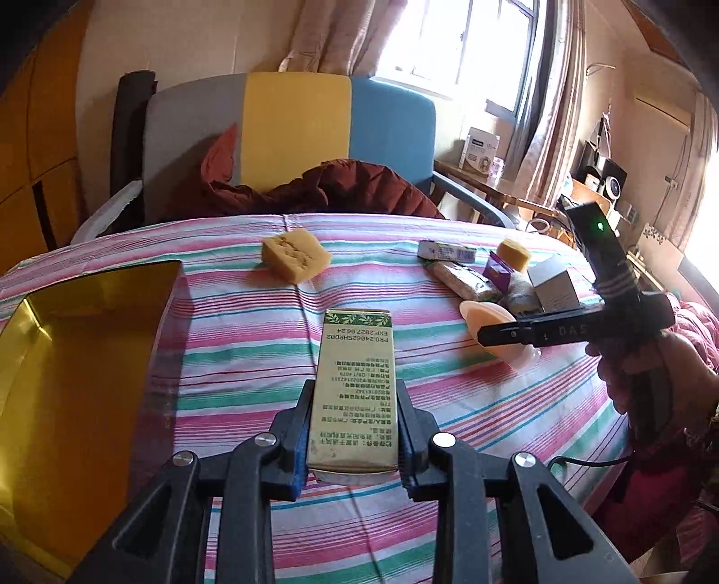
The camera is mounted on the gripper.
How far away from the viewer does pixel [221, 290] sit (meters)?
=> 0.273 m
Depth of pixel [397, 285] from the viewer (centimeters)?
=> 32.8 cm
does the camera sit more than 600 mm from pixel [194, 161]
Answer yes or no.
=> yes
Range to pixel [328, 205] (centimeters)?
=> 63.3 cm
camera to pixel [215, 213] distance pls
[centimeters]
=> 59.8 cm
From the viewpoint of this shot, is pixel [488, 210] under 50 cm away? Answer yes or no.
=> no
